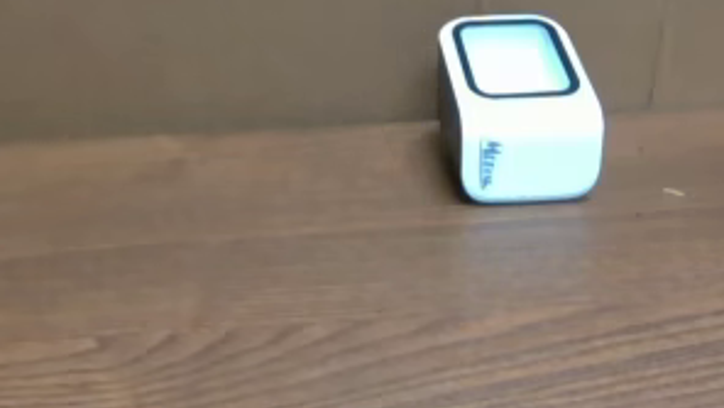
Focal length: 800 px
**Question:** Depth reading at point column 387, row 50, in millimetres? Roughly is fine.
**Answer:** roughly 621 millimetres

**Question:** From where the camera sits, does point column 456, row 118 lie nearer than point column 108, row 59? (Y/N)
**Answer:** Y

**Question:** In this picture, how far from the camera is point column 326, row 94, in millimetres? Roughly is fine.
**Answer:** roughly 635 millimetres

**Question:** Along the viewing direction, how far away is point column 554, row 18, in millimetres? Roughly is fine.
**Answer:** roughly 622 millimetres

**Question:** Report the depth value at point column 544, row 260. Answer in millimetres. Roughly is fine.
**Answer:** roughly 461 millimetres

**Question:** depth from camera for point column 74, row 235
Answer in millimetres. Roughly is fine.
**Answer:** roughly 478 millimetres

